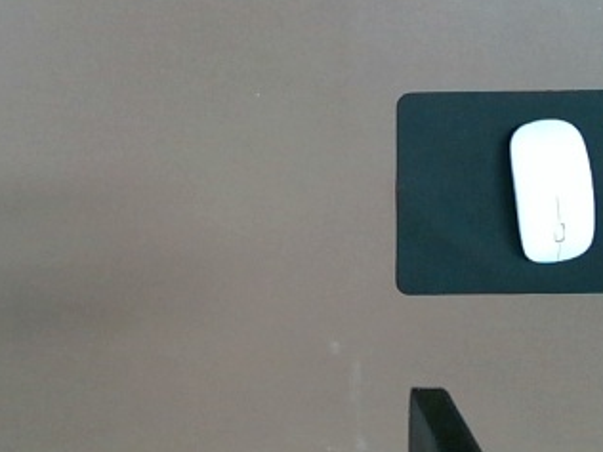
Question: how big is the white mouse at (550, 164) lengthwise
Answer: It's 10.7 centimetres long.

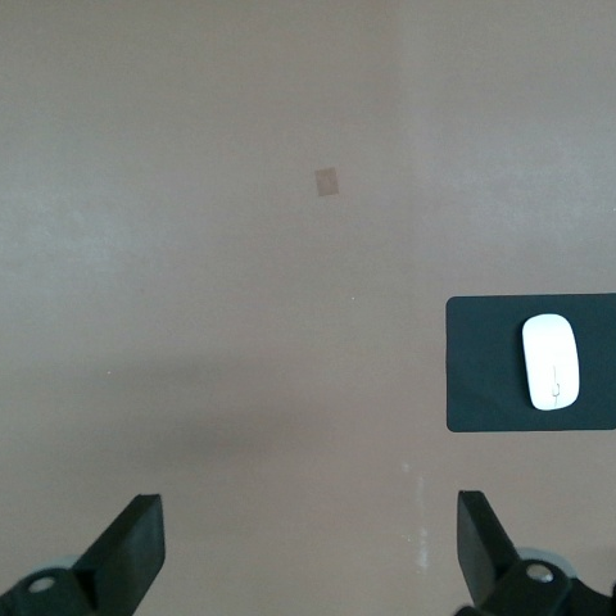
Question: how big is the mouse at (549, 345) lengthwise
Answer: It's 11.0 centimetres long.

